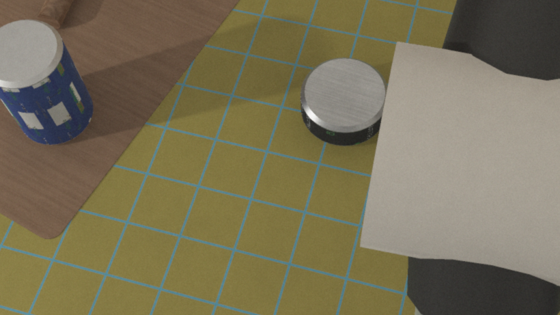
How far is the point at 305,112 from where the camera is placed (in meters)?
0.712

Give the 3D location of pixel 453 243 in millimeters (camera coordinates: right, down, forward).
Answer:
(74, 37, 319)

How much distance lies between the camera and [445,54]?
0.328 m

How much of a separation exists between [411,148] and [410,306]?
375 mm

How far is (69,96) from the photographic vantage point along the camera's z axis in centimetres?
69.2

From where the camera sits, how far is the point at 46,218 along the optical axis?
70.4 centimetres

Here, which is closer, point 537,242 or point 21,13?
point 537,242

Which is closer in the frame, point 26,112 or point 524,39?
point 524,39

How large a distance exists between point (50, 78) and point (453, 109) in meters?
0.445

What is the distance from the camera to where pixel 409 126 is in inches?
12.02

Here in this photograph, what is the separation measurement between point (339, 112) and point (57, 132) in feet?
0.885

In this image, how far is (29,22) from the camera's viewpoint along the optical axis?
673mm

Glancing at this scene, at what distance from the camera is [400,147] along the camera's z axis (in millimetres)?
305

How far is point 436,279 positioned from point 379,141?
7.9cm

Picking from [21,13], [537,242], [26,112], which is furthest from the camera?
[21,13]

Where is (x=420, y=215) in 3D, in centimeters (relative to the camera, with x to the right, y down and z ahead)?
(5.9, 2.4, 31.1)

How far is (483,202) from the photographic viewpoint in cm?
30.4

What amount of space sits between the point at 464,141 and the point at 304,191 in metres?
0.409

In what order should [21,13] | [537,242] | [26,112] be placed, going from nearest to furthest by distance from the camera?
[537,242] → [26,112] → [21,13]

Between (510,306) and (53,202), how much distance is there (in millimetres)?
494

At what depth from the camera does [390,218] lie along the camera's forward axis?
12.46 inches

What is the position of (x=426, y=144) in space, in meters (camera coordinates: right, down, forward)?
(0.060, -0.005, 0.304)
